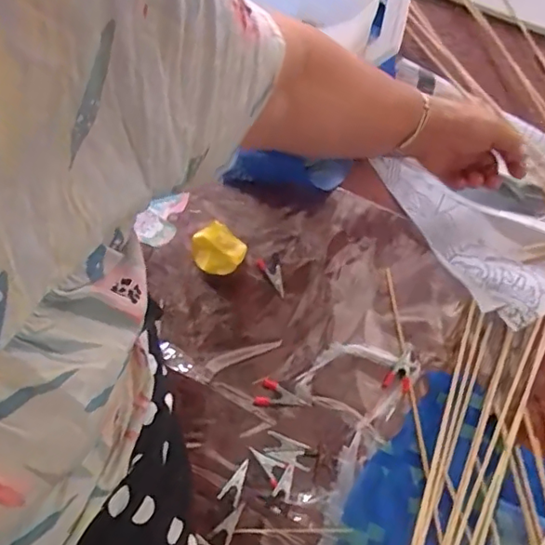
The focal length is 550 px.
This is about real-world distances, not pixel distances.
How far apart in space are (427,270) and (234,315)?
212 millimetres

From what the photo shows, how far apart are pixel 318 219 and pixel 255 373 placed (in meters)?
0.188

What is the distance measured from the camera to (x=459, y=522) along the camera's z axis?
49.3cm

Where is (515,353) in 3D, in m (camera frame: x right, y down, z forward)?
(0.243, 0.081, 0.549)

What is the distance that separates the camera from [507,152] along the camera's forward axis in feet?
1.822

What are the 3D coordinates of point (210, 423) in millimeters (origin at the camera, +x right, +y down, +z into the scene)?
(-59, 144, 524)

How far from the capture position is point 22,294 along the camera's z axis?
0.682 ft

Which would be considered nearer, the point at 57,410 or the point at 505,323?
the point at 57,410

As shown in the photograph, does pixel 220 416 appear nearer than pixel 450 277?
Yes

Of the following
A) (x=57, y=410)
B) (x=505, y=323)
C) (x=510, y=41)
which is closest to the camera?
(x=57, y=410)

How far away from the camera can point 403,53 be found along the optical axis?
0.706m

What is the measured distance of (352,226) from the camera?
0.612 meters

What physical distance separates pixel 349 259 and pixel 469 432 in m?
0.210

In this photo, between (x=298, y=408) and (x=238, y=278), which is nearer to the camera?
(x=298, y=408)

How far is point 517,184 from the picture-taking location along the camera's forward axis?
623mm

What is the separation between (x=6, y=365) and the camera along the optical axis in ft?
0.676

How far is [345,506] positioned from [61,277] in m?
0.378

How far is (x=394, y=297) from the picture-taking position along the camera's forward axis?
0.579 meters

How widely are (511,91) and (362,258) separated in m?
0.333

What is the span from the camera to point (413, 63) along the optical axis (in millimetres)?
697

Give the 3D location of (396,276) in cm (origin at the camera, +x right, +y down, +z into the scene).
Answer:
(13.2, 0.4, 58.7)

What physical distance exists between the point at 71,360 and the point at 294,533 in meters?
0.348

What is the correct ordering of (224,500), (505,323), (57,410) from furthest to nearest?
(505,323) > (224,500) > (57,410)
